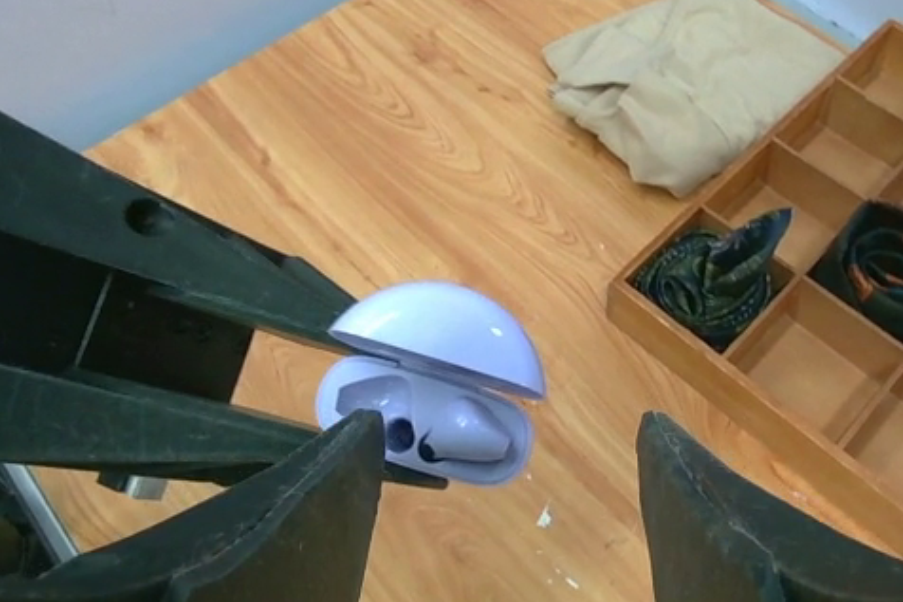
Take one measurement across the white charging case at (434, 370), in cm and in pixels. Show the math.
True size ≈ 4.2 cm
Endpoints: (412, 468), (455, 283)
Size in pixels = √((455 - 412)² + (468 - 283)²) = 190 px
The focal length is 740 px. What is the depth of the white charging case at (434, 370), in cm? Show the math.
Depth = focal length · true size / size in pixels = 740 · 4.2 / 190 = 16.4 cm
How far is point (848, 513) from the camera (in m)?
0.453
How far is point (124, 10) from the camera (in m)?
0.584
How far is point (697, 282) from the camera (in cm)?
45.7
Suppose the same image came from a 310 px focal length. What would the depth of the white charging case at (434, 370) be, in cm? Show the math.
Depth = focal length · true size / size in pixels = 310 · 4.2 / 190 = 6.9 cm
